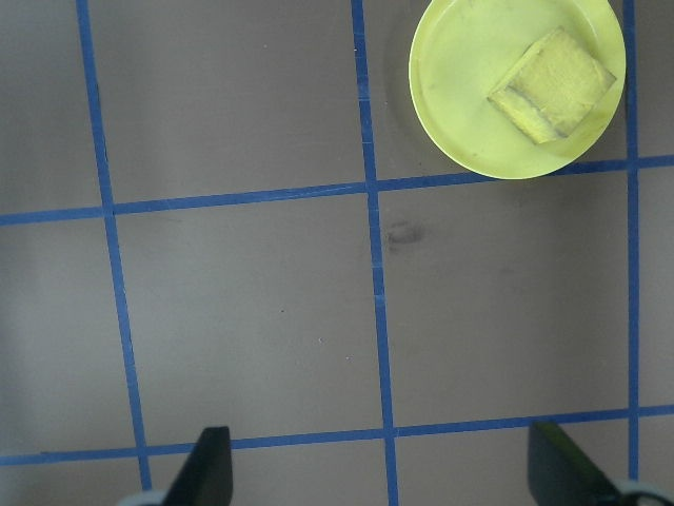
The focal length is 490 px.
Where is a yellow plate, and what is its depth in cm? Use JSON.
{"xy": [469, 41], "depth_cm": 42.1}
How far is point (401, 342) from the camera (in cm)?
46.0
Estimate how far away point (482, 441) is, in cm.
47.3
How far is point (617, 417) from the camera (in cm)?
46.9
